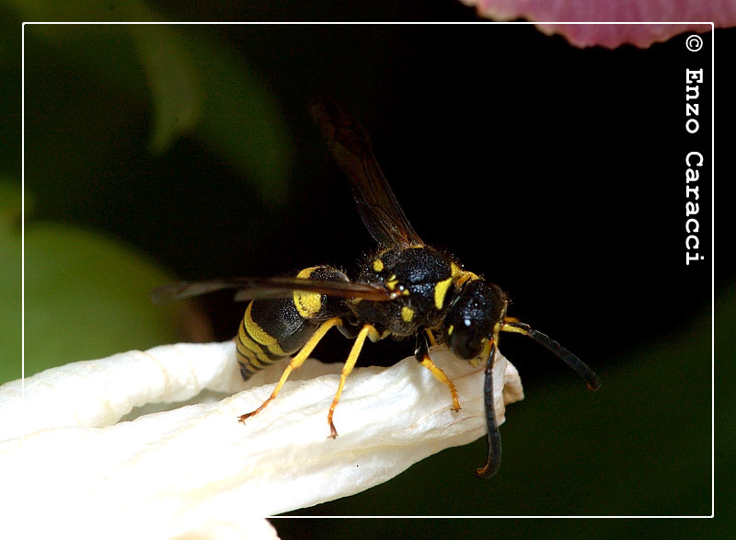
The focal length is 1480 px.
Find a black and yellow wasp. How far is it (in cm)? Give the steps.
Position in the image: (374, 295)
Edges: (161, 288), (599, 384)
Size in pixels = √((599 - 161)² + (384 - 288)²) = 448 px
Actual size ≈ 1.7 cm
Depth = focal length × actual size / size in pixels = 1480 × 1.7 / 448 = 5.6 cm
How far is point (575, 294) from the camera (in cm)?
6.2
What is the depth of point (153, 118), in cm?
5.9
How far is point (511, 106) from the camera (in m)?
0.061
